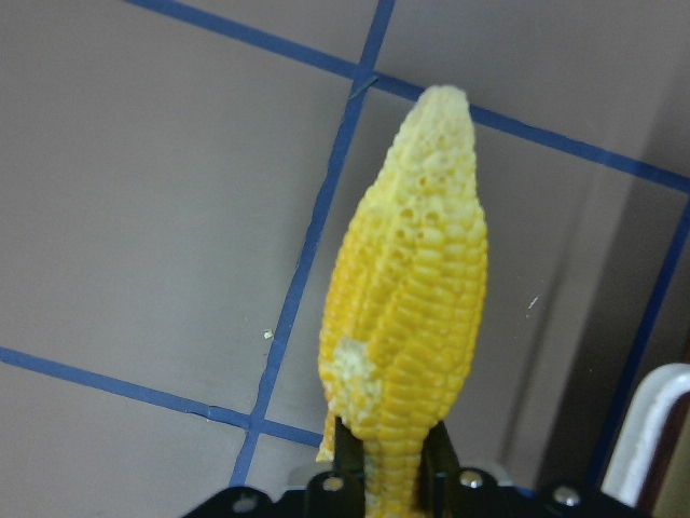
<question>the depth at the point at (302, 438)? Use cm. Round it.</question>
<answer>34</answer>
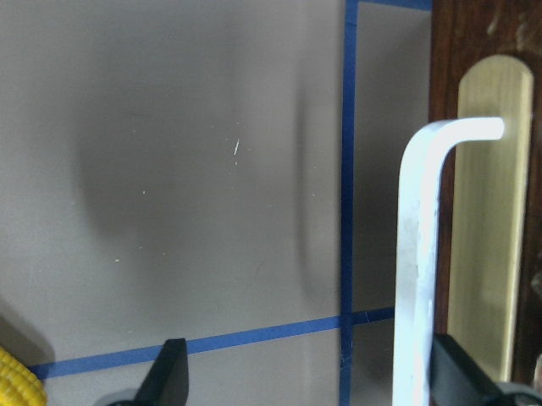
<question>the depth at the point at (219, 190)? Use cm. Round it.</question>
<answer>26</answer>
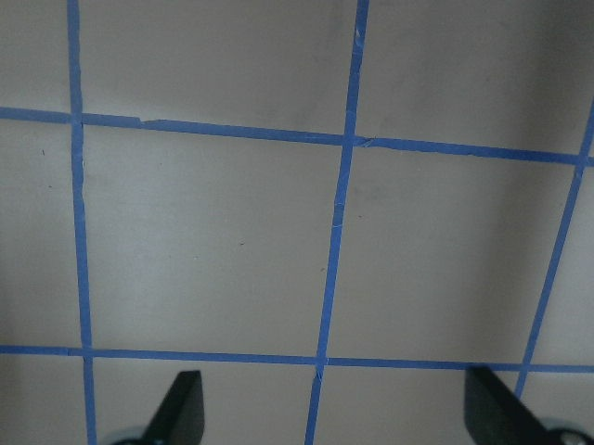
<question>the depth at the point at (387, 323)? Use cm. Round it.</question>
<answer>47</answer>
